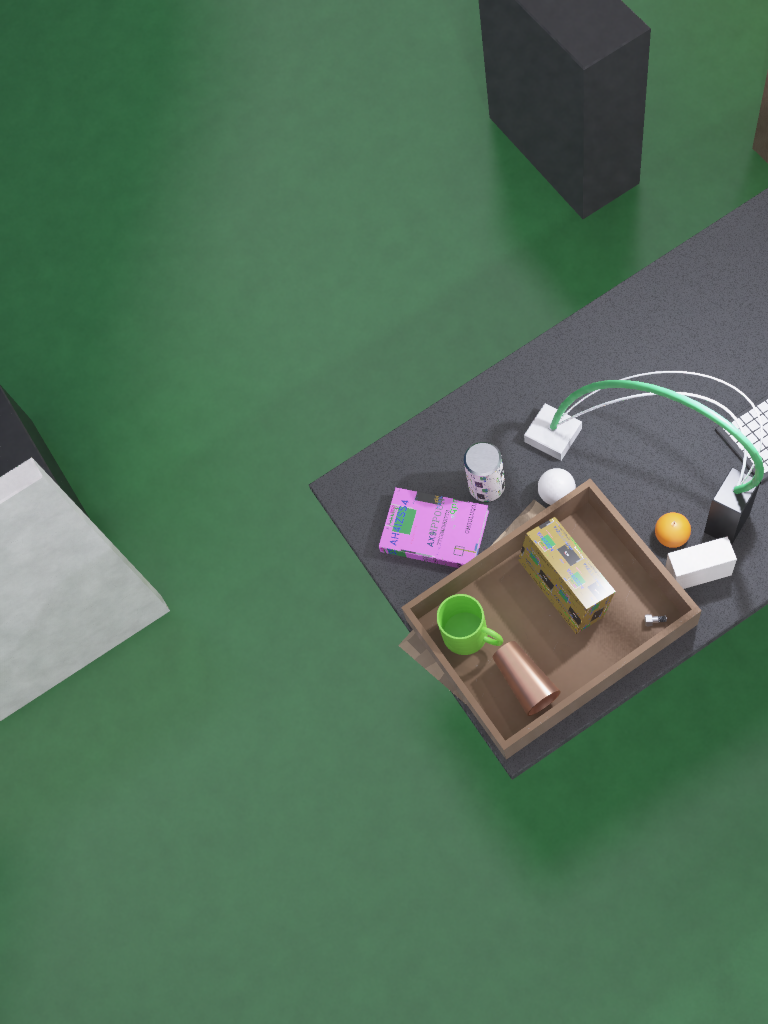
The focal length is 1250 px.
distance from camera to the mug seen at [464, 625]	2.18m
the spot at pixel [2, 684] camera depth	3.06m
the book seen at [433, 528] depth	2.24m
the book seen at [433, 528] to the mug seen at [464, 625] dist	0.19m
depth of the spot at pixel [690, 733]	2.95m
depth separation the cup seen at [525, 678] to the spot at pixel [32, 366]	1.55m
